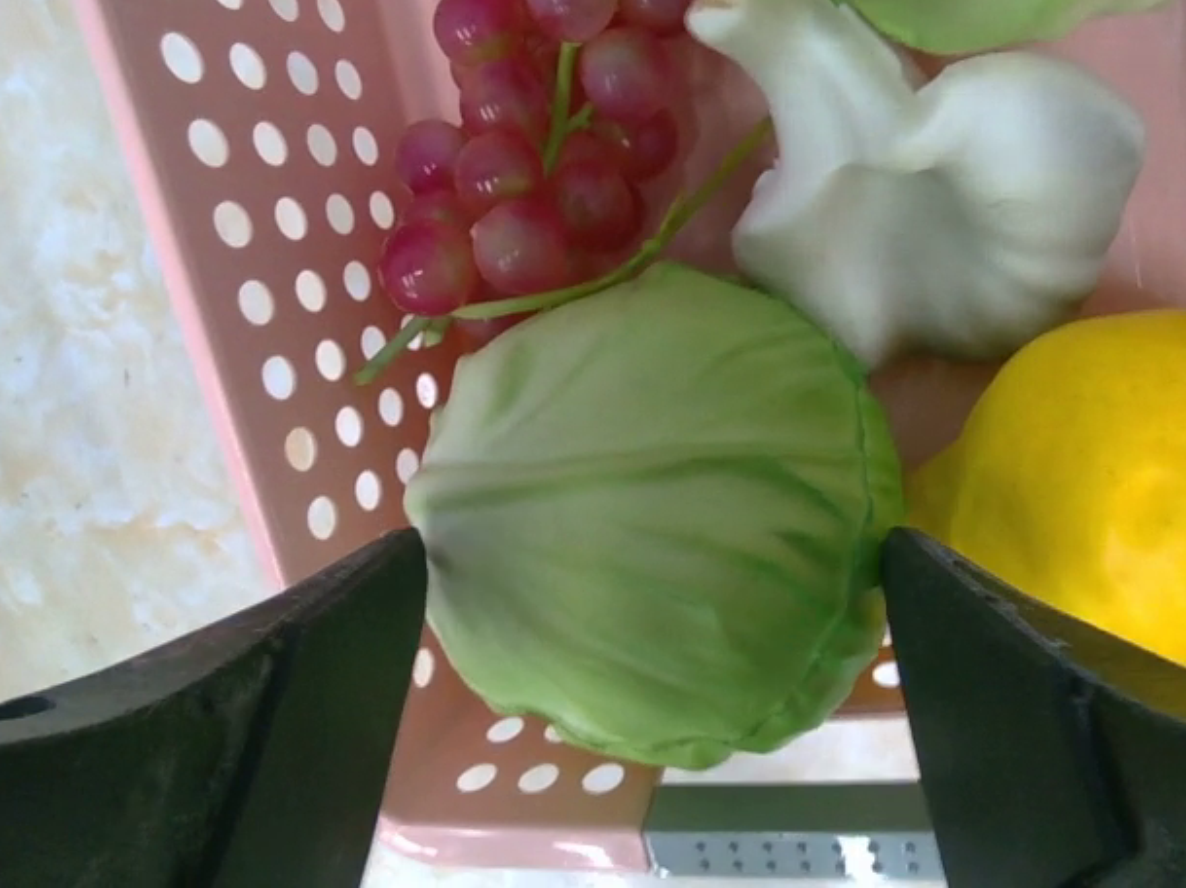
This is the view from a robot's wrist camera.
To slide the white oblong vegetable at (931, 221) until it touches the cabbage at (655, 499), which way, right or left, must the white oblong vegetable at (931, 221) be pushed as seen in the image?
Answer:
left
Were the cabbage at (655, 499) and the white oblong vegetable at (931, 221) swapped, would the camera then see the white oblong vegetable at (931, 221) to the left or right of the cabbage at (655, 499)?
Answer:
left
